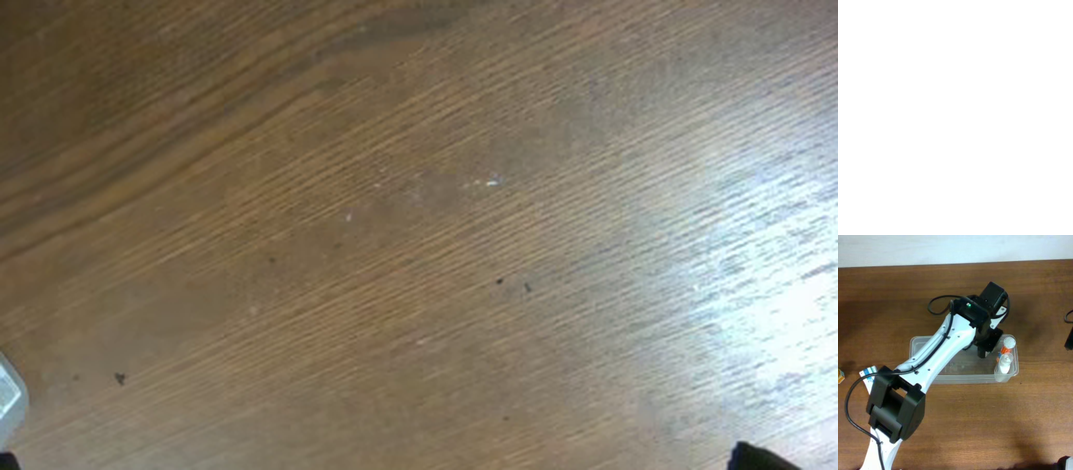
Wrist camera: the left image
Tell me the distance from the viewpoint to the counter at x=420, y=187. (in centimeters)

26.0 cm

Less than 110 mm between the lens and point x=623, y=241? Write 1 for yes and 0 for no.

0

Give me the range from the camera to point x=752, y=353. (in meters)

0.290 m

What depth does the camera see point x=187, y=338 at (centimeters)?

27.5 cm

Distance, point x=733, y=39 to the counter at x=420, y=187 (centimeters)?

12.2 cm

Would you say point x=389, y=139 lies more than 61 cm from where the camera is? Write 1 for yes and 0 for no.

0

